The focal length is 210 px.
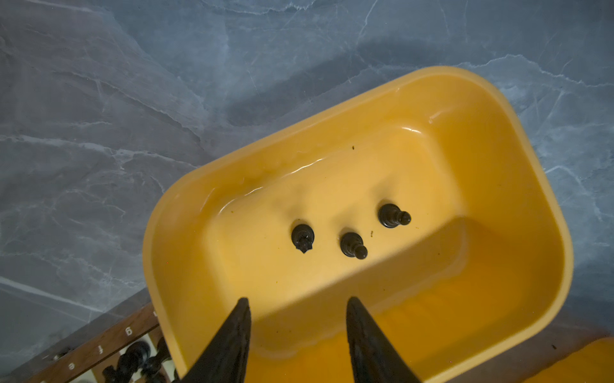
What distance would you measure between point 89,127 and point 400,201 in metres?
0.290

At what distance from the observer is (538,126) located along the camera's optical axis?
20.2 cm

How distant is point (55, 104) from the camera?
0.651 ft

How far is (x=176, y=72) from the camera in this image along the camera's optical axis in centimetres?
20.1

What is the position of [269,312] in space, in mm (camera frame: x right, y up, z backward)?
(-26, -101, -186)

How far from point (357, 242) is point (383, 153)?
0.259ft

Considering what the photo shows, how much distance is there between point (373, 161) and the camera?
0.194 m

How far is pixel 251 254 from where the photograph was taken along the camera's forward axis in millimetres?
188

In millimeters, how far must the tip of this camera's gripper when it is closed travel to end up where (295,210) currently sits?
102

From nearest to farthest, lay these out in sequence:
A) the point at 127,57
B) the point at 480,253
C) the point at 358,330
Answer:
the point at 358,330, the point at 480,253, the point at 127,57

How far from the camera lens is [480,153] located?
0.160m

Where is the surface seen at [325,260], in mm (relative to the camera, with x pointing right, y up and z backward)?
(23, -60, -189)

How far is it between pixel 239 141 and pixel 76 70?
16.5cm

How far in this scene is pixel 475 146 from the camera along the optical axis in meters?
0.161

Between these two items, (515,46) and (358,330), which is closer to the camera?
(358,330)

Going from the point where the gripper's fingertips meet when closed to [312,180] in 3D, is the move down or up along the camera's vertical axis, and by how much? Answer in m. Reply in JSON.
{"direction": "up", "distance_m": 0.057}

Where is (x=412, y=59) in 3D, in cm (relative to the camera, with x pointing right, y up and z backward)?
(10.7, 11.4, -20.4)

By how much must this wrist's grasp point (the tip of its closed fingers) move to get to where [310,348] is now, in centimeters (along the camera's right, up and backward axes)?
(1.0, -7.5, -8.7)

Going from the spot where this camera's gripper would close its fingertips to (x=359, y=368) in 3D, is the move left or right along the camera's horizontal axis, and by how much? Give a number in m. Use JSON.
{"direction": "right", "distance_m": 0.022}

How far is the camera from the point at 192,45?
0.665 feet

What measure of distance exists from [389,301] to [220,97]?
229 millimetres

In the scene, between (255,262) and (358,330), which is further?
(255,262)

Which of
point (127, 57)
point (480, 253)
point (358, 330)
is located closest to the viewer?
point (358, 330)

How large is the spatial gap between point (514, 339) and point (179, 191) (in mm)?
214

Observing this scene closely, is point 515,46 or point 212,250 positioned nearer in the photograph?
point 212,250

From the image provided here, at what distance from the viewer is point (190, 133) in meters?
0.198

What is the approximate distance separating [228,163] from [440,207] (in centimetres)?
18.3
